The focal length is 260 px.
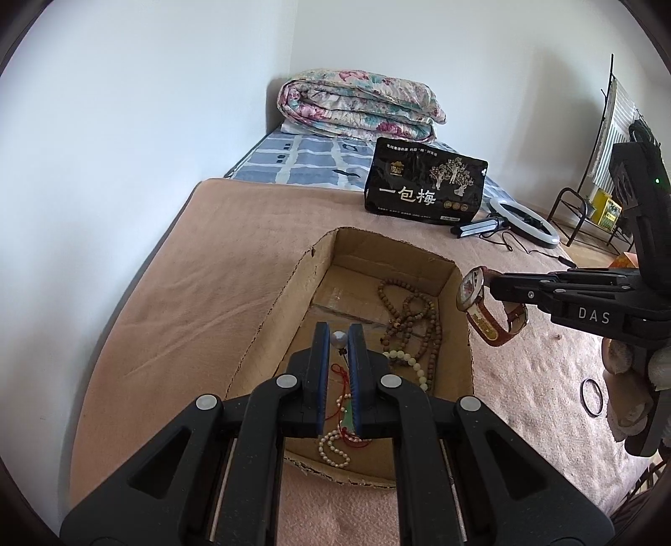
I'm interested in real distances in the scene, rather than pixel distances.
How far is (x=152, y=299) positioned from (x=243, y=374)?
7.48 inches

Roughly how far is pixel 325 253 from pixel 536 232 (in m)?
0.569

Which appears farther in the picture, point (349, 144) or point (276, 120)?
point (276, 120)

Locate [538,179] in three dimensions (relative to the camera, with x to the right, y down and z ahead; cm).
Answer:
(170.2, -71.2, 159.7)

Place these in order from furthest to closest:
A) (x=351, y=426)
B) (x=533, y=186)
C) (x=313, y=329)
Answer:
(x=533, y=186)
(x=313, y=329)
(x=351, y=426)

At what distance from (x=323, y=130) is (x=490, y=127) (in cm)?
125.9

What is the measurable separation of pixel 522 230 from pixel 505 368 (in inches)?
17.49

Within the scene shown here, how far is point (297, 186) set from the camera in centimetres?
53.1

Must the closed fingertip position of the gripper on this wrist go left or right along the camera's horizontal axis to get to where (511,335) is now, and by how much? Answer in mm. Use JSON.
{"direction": "right", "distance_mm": 119}

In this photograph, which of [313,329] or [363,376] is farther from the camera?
[313,329]

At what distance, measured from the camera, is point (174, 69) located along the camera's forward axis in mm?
267

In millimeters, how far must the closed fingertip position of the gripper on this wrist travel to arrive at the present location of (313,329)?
146

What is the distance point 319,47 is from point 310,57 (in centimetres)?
8.3

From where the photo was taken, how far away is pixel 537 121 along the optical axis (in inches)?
50.59

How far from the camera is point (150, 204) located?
1.036 ft

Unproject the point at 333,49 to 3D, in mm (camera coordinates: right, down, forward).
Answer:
(-17, -1239, 1114)

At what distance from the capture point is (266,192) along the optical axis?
495 millimetres

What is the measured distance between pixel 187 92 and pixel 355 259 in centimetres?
42.6

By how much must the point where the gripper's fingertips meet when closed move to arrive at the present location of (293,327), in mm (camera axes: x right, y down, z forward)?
(-43, 28, 124)

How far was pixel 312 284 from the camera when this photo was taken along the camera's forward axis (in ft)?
0.976

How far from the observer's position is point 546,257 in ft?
1.604

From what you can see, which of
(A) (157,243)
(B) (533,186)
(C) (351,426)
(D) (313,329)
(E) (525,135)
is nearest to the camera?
(C) (351,426)

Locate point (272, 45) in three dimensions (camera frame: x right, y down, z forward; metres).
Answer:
(-0.261, -0.891, 0.750)

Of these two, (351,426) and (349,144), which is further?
(349,144)

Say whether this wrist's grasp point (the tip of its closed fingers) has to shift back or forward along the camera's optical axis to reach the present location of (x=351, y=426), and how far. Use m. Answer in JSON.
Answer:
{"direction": "forward", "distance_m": 0.053}

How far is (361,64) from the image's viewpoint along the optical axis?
117.5 cm

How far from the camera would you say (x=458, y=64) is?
3.712 feet
